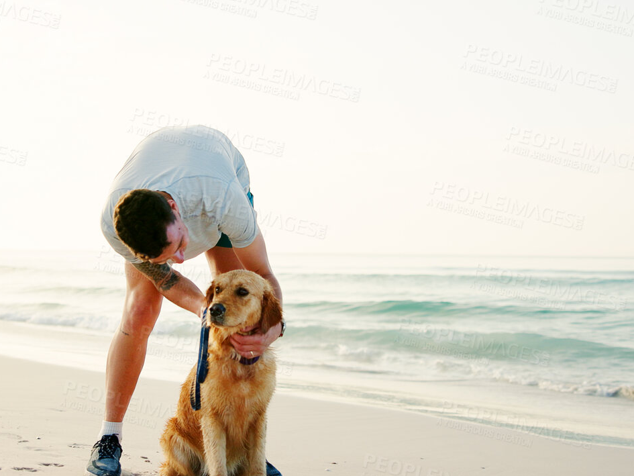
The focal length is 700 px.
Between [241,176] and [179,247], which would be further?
[241,176]

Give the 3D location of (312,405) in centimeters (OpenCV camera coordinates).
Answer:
(-5, 138, 576)

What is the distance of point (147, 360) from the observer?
780cm

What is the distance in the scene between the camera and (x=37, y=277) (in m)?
20.7

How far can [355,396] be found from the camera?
640 centimetres

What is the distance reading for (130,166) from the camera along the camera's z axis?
10.4ft

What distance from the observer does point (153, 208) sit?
8.63 ft

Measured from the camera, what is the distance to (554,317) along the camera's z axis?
41.8 ft

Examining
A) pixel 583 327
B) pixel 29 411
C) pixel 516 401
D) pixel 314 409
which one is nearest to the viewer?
pixel 29 411

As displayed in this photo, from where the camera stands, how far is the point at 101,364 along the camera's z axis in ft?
23.7

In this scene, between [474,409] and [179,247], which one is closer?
[179,247]

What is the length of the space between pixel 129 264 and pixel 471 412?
11.8ft

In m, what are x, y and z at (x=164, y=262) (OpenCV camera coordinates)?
(-0.67, 0.11, 3.00)

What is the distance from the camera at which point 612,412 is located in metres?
6.47

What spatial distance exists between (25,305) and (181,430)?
39.6ft

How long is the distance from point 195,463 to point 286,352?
6.56 meters

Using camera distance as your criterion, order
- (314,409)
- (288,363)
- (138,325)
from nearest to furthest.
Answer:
1. (138,325)
2. (314,409)
3. (288,363)

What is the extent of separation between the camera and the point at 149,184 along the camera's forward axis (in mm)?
2980

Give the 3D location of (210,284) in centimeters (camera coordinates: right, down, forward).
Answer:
(-51, 22, 327)

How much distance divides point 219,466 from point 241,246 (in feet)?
3.30

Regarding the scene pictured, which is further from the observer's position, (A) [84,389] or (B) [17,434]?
(A) [84,389]

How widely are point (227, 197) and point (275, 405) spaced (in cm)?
300

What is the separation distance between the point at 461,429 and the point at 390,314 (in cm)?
879
